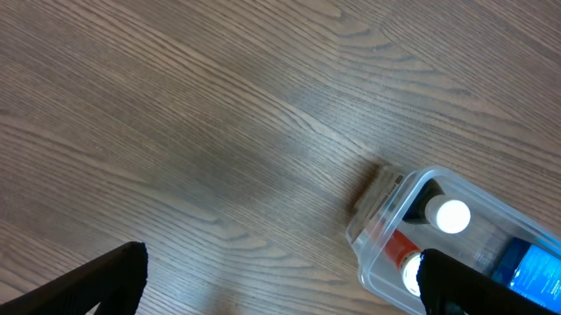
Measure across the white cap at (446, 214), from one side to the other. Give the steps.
Real size ~ 2.9 cm
Edge pixels: (441, 230), (453, 198)
Size in pixels = sqrt((453 - 441)**2 + (230 - 198)**2) = 34 px
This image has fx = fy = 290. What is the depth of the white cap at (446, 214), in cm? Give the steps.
Depth = focal length * real size / size in pixels = 290 * 2.9 / 34 = 24.7 cm
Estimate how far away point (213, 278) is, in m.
0.354
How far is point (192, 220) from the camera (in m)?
0.343
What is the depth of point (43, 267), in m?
0.340
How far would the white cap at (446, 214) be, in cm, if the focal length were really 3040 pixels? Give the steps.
Depth = focal length * real size / size in pixels = 3040 * 2.9 / 34 = 259.3 cm
